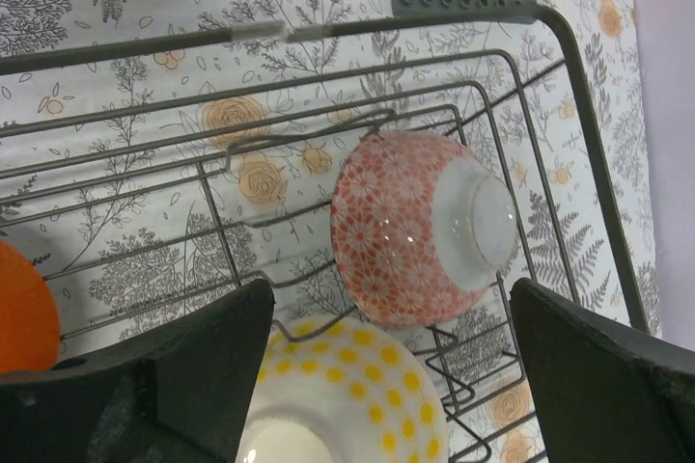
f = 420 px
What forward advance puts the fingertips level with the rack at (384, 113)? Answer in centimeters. Something like 17.7 cm.
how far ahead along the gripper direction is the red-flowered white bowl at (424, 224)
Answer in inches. About 1.8 in along the axis.
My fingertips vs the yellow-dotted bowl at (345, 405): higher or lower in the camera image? In the camera image, the fingertips appear higher than the yellow-dotted bowl at (345, 405).
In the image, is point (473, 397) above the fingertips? No.
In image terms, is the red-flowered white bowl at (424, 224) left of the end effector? No
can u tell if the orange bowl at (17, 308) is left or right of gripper My answer: left.
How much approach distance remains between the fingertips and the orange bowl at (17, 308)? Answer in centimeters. About 0.8 cm, forward only.
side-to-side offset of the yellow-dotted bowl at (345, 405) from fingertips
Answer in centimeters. About 1.9 cm to the left, I think.
